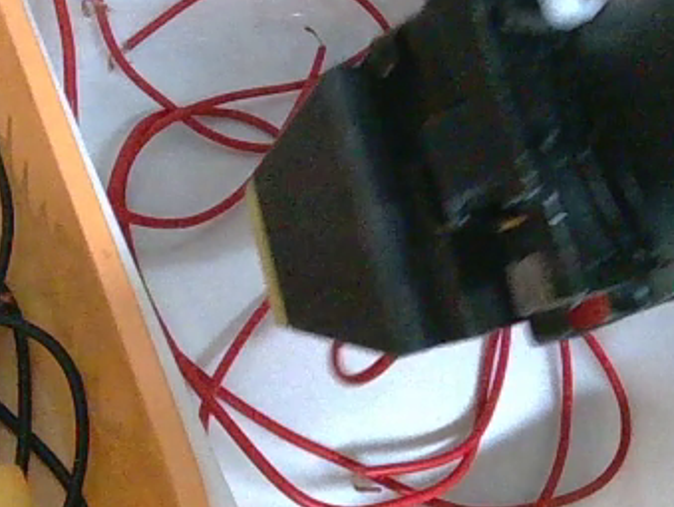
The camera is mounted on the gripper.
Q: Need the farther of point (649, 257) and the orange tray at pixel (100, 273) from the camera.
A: the orange tray at pixel (100, 273)
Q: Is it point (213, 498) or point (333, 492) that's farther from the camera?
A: point (333, 492)
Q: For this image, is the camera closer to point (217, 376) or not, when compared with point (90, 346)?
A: no
